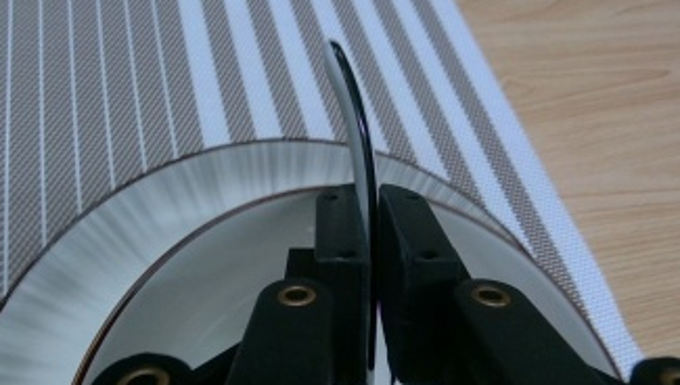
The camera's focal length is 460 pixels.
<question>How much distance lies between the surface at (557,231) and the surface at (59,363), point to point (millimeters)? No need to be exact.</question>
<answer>196 mm.</answer>
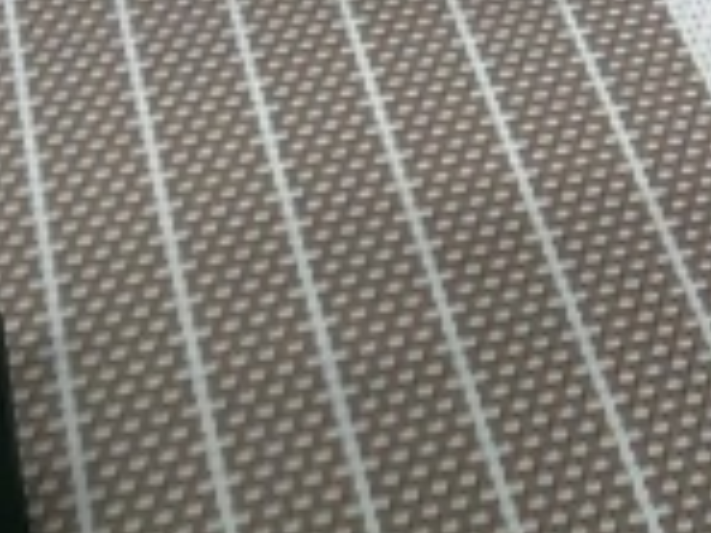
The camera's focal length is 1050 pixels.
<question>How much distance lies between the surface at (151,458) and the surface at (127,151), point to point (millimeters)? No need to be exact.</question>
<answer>36 mm.</answer>
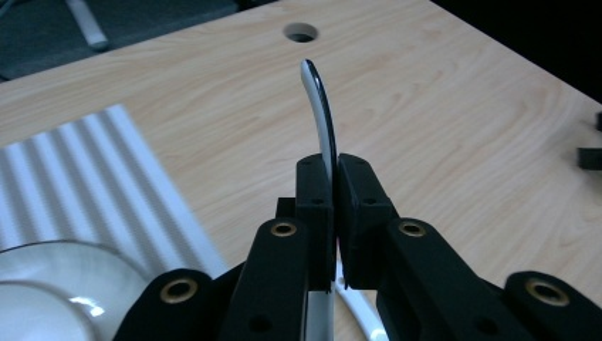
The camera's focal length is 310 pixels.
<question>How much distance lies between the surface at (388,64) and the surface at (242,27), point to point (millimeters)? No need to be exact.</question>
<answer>207 mm.</answer>
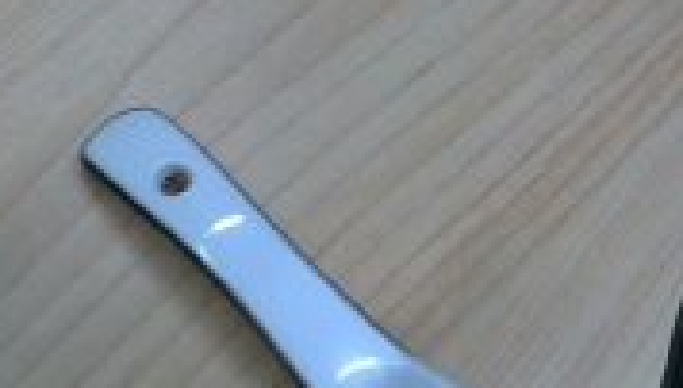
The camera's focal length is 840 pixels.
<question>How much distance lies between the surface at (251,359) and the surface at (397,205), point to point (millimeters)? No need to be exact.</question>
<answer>42 mm.</answer>
